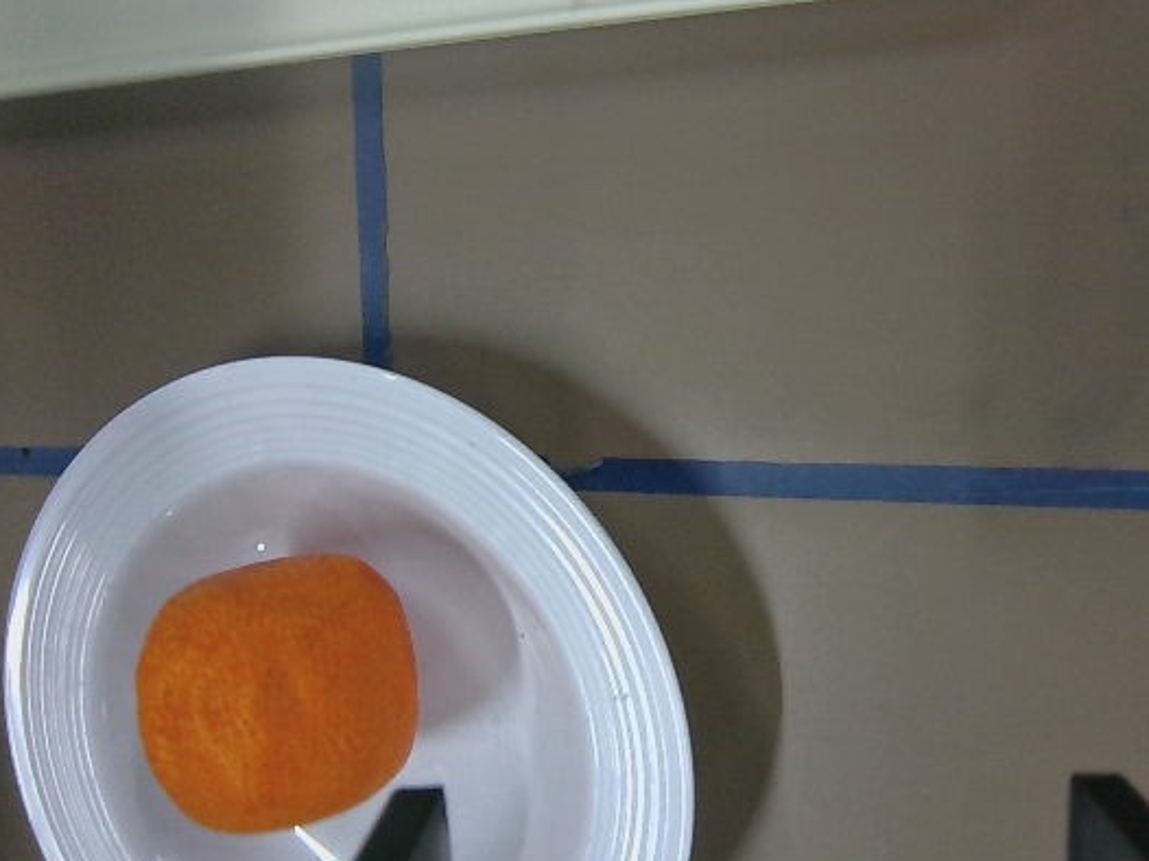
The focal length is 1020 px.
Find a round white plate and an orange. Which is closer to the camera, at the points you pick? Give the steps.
Round white plate: pixel (553, 728), depth ~ 28.8 cm
Orange: pixel (276, 665), depth ~ 25.2 cm
Depths: 25.2 < 28.8
Closer to the camera: orange
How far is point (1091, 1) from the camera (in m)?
0.242
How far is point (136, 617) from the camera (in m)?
0.313
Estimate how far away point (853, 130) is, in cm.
26.0
